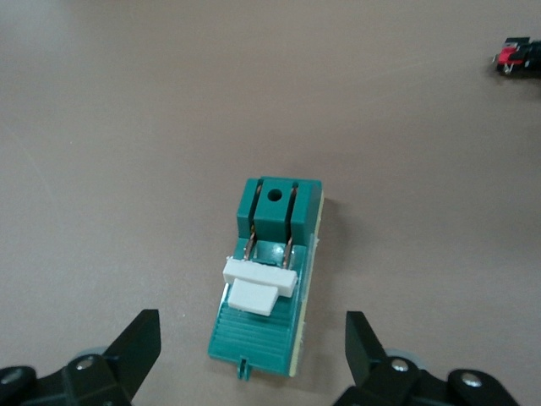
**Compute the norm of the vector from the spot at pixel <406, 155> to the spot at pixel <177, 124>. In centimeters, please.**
The direct distance between the spot at pixel <406, 155> and the spot at pixel <177, 124> works out to 20.4 centimeters.

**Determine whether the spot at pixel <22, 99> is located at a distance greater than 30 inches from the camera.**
no

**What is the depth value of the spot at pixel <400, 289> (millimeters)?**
The depth of the spot at pixel <400, 289> is 196 millimeters.

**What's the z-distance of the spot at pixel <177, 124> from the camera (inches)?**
The distance between the lens and the spot at pixel <177, 124> is 12.1 inches.

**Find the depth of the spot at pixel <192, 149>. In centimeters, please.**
The distance from the camera to the spot at pixel <192, 149> is 28.8 centimeters.

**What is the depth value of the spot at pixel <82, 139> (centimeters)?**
The z-distance from the camera to the spot at pixel <82, 139> is 32.3 centimeters.

